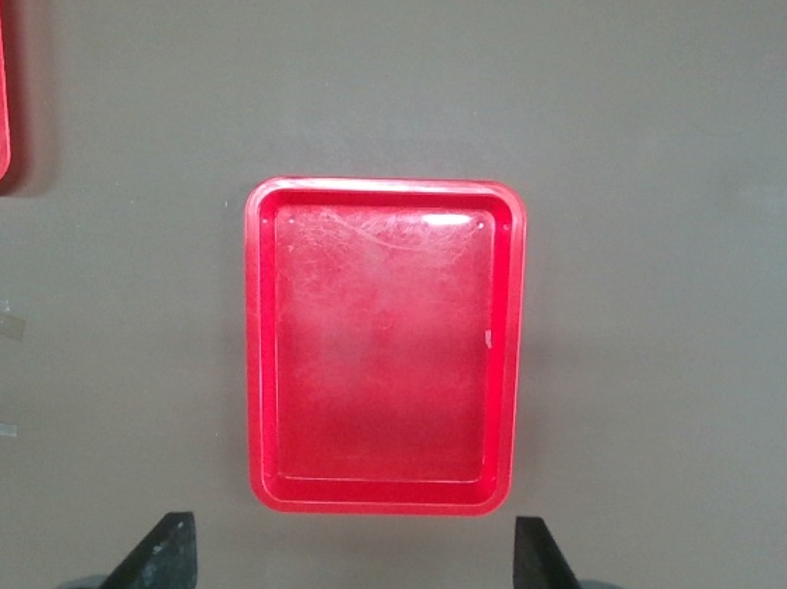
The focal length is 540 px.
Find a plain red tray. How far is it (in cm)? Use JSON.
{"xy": [385, 282], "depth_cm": 54.9}
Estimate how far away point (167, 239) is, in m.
0.543
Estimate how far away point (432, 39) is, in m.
0.515
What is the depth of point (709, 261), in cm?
54.8
